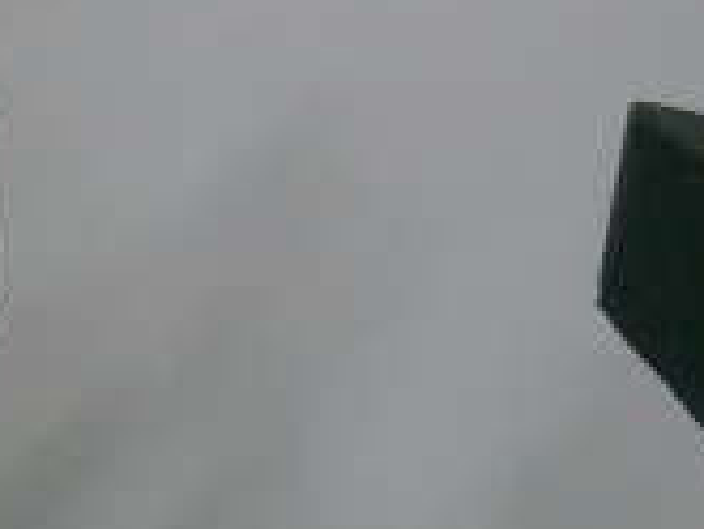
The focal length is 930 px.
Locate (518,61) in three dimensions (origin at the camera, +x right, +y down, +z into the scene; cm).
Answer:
(3.6, -4.4, 20.5)

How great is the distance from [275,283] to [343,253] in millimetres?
15

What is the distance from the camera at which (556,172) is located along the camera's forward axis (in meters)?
0.196

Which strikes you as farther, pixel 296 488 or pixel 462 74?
pixel 462 74

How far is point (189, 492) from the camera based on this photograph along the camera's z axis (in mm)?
151

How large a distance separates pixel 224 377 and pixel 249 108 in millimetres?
55

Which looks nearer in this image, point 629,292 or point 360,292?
point 629,292

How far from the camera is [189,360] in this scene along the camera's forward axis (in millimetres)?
159

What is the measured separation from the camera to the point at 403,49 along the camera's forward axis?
0.198 m

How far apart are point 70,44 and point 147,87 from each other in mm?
18

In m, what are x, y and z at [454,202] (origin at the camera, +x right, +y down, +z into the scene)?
(0.020, -0.013, 0.187)

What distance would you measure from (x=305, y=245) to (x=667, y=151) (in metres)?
0.086

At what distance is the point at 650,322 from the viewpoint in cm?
10.4

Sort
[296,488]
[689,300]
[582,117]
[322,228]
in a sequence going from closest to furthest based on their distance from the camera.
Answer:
[689,300]
[296,488]
[322,228]
[582,117]

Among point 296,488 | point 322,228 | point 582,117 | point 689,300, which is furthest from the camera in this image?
point 582,117

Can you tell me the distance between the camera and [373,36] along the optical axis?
0.197 metres

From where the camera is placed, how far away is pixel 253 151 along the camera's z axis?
0.179 metres

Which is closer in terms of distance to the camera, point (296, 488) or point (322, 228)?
point (296, 488)

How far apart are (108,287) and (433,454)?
6.3cm

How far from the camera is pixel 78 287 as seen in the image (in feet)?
0.521

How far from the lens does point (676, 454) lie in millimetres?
178

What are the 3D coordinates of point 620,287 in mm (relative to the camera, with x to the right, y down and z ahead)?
(29, 2, 108)

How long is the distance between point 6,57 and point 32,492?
83 mm
